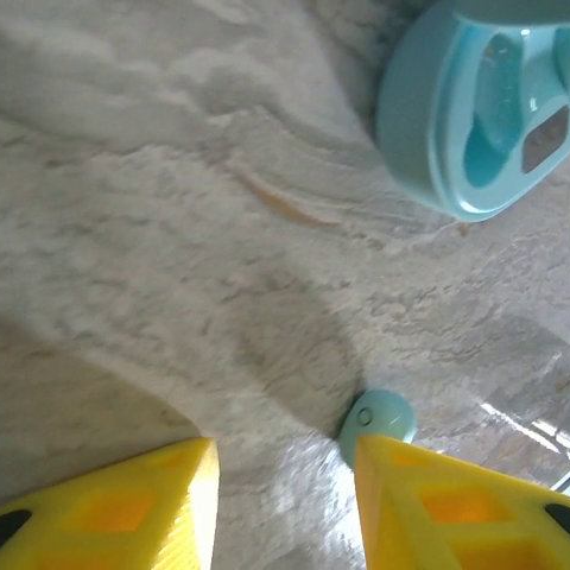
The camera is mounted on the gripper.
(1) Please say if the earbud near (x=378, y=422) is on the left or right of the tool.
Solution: Right!
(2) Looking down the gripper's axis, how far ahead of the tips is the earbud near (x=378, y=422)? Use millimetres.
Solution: 16 millimetres more.
